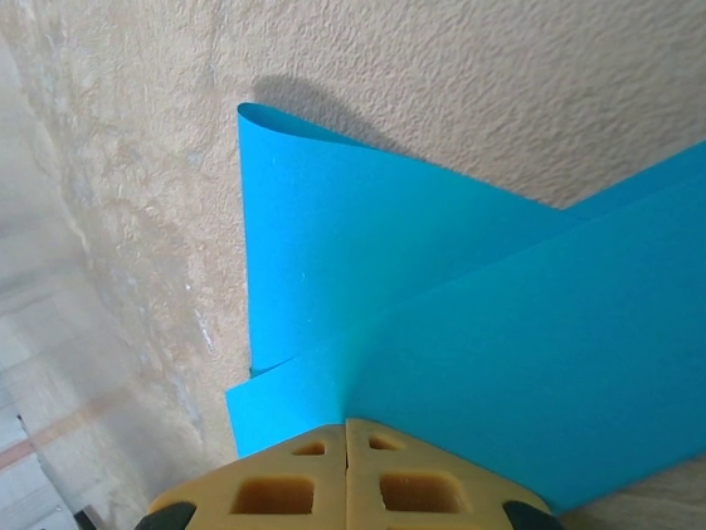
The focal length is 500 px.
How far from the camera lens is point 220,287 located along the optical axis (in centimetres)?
10.9

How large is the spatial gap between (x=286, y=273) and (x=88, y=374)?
0.199 m

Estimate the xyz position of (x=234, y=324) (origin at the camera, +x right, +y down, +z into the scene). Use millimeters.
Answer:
(-26, 13, 111)

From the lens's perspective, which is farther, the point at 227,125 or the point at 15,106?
the point at 15,106

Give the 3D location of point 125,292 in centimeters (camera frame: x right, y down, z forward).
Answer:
(-7.2, 0.9, 15.4)

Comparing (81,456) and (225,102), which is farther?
(81,456)

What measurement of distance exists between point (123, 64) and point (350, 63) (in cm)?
6.3

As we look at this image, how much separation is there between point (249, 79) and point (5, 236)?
0.240 meters

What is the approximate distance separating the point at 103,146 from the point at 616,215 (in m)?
0.119

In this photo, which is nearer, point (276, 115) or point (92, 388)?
point (276, 115)

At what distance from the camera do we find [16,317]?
1.084 ft

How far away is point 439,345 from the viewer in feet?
0.227

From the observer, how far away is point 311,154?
0.071 metres

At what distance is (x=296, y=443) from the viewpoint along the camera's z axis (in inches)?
3.18

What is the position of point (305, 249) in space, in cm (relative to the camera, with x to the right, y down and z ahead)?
(-0.8, -0.2, 8.1)

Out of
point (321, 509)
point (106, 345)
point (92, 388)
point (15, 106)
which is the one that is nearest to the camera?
point (321, 509)

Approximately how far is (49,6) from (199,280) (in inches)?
2.89

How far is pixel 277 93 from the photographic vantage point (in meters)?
0.073

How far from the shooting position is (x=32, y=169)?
17.4cm

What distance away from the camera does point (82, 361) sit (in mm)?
238

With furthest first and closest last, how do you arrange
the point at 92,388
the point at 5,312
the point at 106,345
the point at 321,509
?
1. the point at 5,312
2. the point at 92,388
3. the point at 106,345
4. the point at 321,509

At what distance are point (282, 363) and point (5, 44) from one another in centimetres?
13.1

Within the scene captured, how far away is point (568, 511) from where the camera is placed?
6.5 cm
